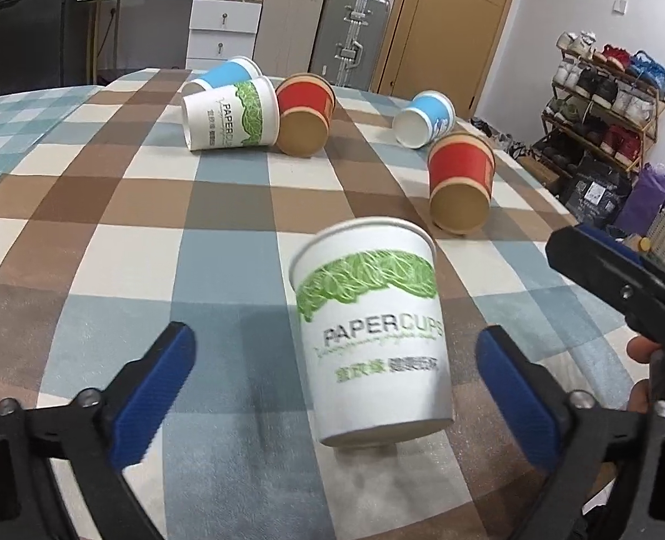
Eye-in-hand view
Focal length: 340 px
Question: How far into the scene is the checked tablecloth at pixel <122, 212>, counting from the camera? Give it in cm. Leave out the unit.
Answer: 23.8

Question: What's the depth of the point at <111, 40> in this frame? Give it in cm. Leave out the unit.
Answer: 152.8

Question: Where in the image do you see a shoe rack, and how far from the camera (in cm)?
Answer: <605, 101>, 120.4cm

